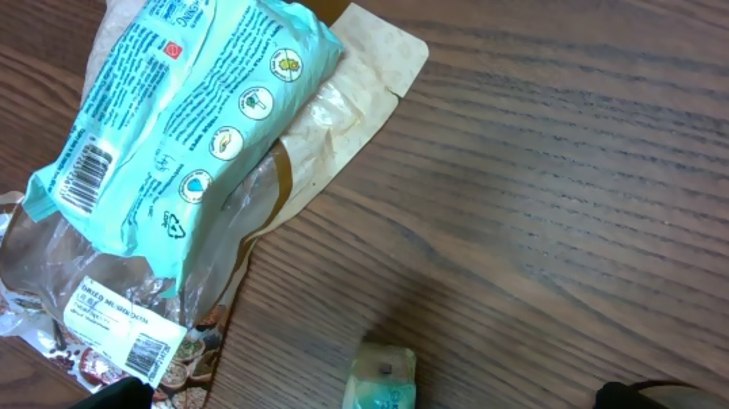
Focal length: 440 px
Which side of centre would the barcode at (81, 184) appear on in a copy of this photo wrongly mirrored left-to-right twice, right or left?
(1) left
(2) right
(1) left
If the centre marker had to be moved to sit on the barcode, should the marker go right or left?
(1) left
(2) right
(1) left
